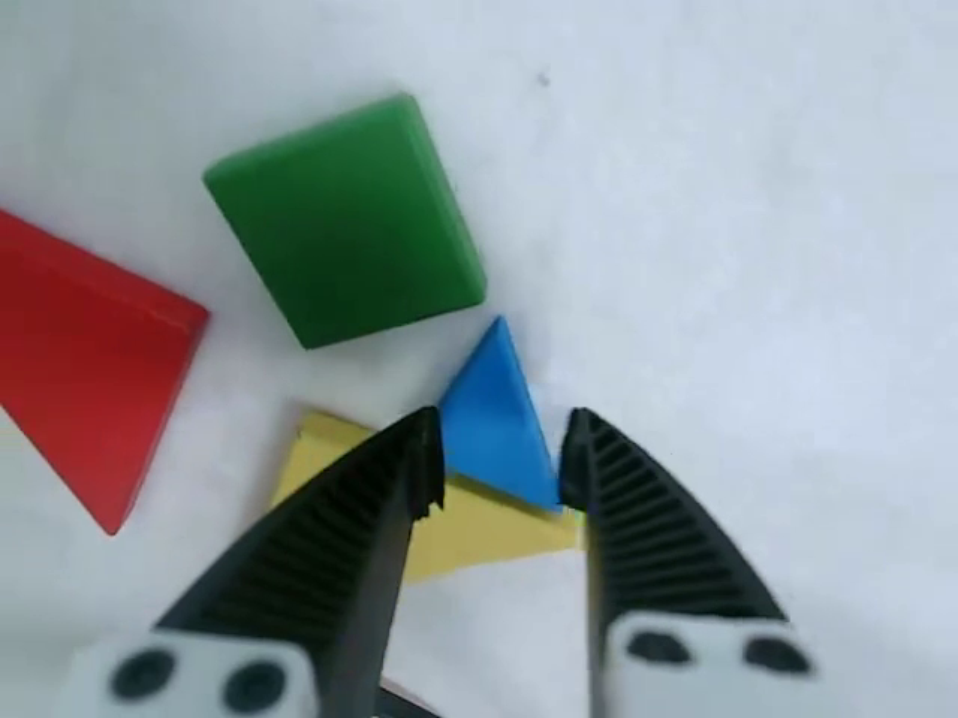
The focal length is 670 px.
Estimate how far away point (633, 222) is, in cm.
11.5
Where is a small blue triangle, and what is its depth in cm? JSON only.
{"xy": [494, 442], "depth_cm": 13.7}
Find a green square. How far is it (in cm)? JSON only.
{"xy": [340, 210], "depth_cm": 11.0}
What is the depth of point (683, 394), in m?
0.13
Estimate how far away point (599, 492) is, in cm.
10.5
